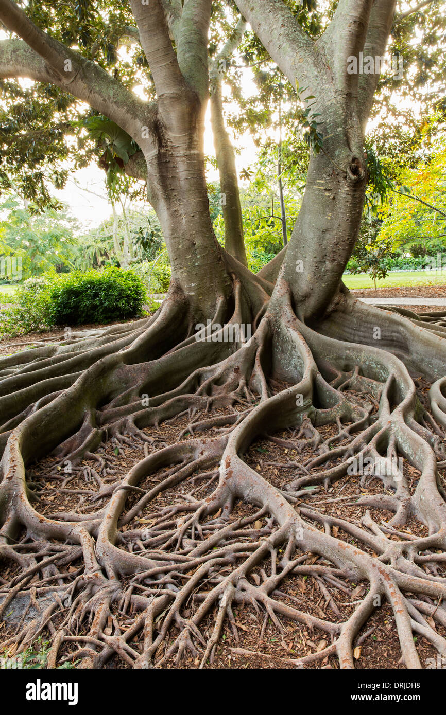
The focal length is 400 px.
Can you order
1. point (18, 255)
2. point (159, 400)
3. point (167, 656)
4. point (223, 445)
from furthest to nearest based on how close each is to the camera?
point (18, 255) → point (159, 400) → point (223, 445) → point (167, 656)

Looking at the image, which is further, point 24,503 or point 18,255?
point 18,255

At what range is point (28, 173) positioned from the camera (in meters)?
7.54

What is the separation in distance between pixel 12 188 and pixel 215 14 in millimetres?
5429

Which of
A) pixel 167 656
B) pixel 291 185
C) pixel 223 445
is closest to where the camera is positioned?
pixel 167 656

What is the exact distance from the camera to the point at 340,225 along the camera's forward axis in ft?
14.9

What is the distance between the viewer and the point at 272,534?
2.58m

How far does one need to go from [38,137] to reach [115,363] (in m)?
5.01

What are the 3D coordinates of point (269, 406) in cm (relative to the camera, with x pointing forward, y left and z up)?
(379, -43, -46)

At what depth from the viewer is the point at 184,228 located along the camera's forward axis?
5.12 metres

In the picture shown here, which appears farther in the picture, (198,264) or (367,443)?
(198,264)

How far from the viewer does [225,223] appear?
771cm

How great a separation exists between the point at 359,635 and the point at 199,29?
691 cm

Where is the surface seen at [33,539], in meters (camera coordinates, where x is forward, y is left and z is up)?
(2.85, 1.34, -1.28)

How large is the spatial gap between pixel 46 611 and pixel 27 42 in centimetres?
529

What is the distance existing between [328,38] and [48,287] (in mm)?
10359

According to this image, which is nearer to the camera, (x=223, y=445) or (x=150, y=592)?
(x=150, y=592)

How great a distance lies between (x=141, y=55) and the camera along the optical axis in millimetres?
7418

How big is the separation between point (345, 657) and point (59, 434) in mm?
3147

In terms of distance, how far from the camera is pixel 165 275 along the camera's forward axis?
620 inches

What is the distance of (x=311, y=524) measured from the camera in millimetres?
2645

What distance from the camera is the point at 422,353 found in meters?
4.51

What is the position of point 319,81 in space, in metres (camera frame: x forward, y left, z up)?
(4.35, -1.03, 2.97)
